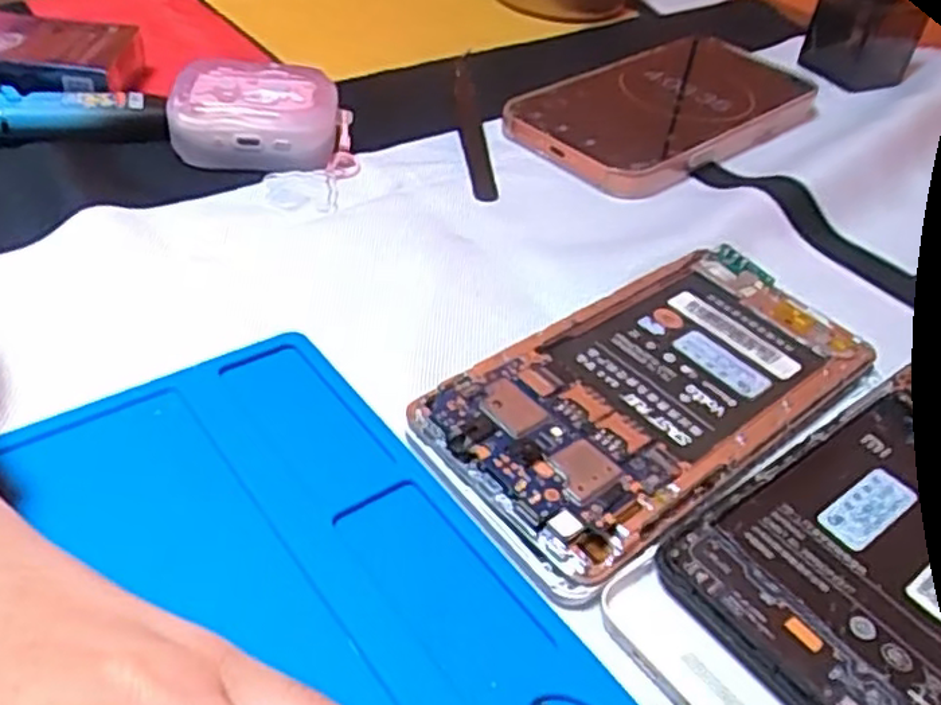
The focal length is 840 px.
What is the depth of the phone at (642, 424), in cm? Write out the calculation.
Opposite edges: (477, 520), (772, 276)
True size parallel to the image plane ~ 11.2 cm
Size in pixels = sqrt((772 - 477)**2 + (520 - 276)**2) = 383 px
Depth = focal length * true size / size in pixels = 840 * 11.2 / 383 = 24.6 cm
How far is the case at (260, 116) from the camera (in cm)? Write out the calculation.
Opposite edges: (166, 115), (351, 117)
True size parallel to the image plane ~ 7.6 cm
Size in pixels = sqrt((351 - 166)**2 + (117 - 115)**2) = 185 px
Depth = focal length * true size / size in pixels = 840 * 7.6 / 185 = 34.5 cm
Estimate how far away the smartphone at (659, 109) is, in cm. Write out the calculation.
Opposite edges: (503, 129), (816, 89)
True size parallel to the image plane ~ 15.2 cm
Size in pixels = sqrt((816 - 503)**2 + (129 - 89)**2) = 316 px
Depth = focal length * true size / size in pixels = 840 * 15.2 / 316 = 40.4 cm
